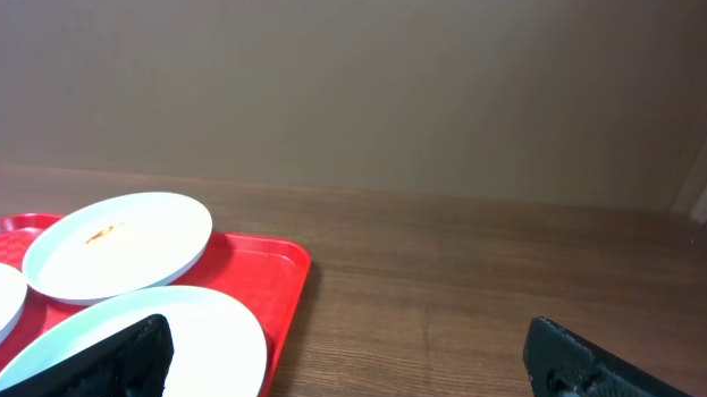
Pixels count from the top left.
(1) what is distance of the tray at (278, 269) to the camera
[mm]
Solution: 407 mm.
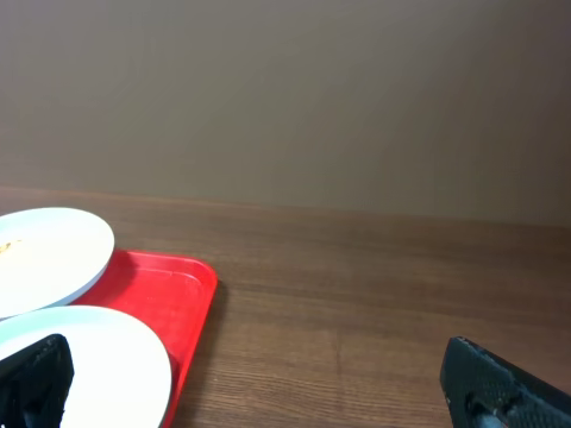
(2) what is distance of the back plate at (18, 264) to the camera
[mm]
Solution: 398 mm.
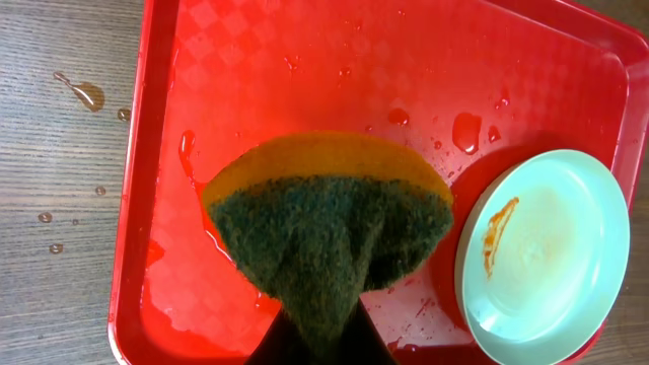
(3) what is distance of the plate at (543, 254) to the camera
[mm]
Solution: 291 mm.
